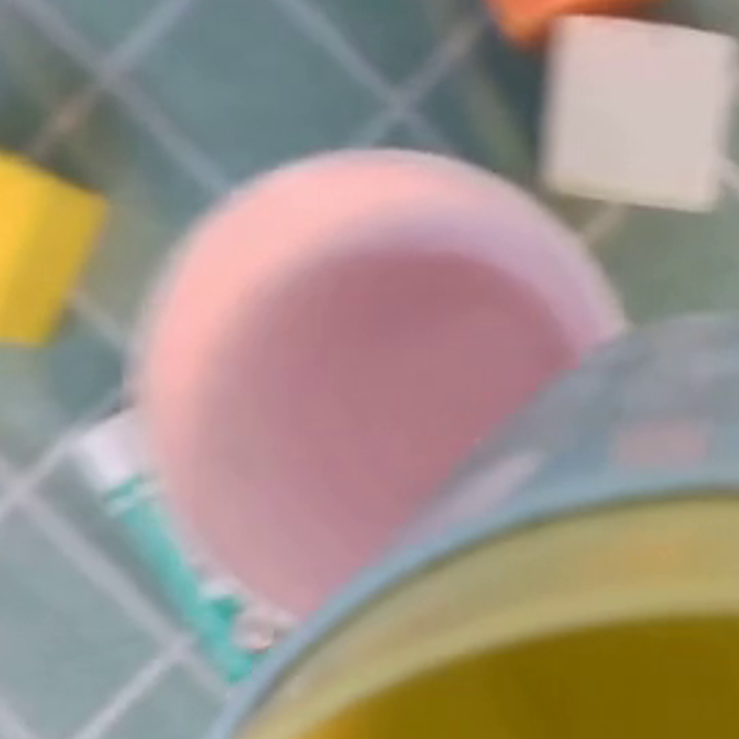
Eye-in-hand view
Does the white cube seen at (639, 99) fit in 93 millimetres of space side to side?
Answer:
yes
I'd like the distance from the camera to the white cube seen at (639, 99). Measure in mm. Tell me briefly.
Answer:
The white cube seen at (639, 99) appears at a camera distance of 341 millimetres.
